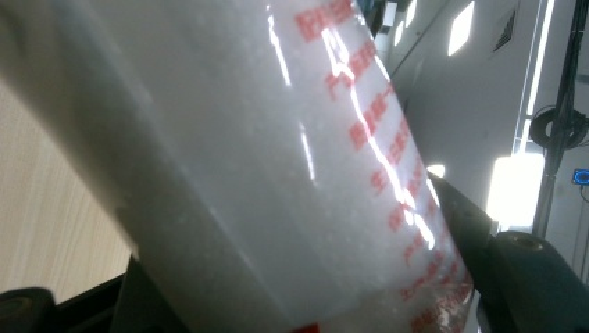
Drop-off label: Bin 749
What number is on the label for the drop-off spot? The drop-off label says bin 749.
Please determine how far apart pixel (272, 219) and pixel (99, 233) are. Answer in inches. approximately 11 inches
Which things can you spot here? Shiny plastic packaging, dark gripper parts, a wood-like surface, bright lights
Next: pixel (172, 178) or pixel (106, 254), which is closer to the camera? pixel (172, 178)
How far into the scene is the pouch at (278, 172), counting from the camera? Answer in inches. approximately 2 inches
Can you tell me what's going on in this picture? A shiny, whitish plastic-wrapped item with red printing is seen very close up between dark gripper parts, with a pale wood-like surface on one side and a room with bright lights on the other.
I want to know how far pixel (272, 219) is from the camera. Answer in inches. approximately 2 inches
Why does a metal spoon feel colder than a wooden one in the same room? Metal conducts heat away from your hand faster than wood does.
